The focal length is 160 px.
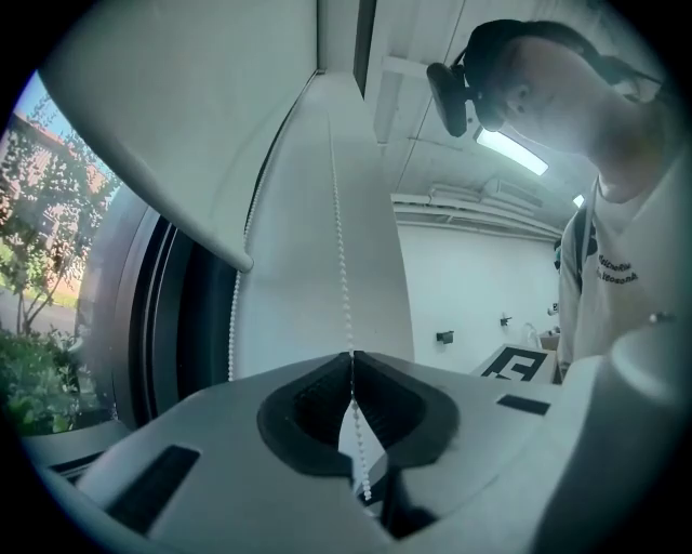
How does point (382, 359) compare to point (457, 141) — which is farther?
point (457, 141)

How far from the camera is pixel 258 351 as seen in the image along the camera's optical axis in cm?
16.9

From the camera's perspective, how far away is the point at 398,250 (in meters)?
0.213

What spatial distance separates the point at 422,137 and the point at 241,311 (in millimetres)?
1932

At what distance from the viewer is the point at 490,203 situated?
1.675 metres

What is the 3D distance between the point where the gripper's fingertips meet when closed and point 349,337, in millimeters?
71

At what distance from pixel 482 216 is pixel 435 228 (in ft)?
2.283

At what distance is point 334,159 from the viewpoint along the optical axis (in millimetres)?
267

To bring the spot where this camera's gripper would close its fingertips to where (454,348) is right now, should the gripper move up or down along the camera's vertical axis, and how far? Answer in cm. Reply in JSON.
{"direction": "down", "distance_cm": 79.7}

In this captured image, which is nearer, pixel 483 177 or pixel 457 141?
pixel 457 141

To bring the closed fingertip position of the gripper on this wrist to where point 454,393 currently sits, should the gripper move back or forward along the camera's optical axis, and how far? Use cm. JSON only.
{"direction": "back", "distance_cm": 6.2}

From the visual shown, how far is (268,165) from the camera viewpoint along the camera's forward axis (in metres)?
0.264

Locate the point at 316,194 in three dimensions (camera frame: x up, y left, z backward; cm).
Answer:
(12.8, 5.0, -23.9)

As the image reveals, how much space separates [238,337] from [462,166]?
2371mm

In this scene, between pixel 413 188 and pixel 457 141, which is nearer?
pixel 457 141

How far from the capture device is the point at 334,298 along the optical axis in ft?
0.629

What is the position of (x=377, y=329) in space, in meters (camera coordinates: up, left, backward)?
(-0.063, -0.035, -0.182)

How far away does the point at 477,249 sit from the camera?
2.031m

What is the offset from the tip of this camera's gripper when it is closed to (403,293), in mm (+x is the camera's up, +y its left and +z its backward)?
(30, -61, -86)

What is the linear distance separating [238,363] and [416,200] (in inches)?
75.48

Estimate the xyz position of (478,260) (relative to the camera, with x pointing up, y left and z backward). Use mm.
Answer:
(216, -1867, -1973)

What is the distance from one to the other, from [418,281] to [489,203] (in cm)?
148.4

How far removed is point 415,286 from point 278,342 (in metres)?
1.862

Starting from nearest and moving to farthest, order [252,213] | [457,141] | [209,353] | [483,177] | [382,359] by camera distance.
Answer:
[382,359]
[209,353]
[252,213]
[457,141]
[483,177]

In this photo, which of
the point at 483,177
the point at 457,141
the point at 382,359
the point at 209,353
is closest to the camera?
the point at 382,359

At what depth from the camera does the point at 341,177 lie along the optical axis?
0.252 m

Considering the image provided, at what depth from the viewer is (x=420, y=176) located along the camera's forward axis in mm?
1693
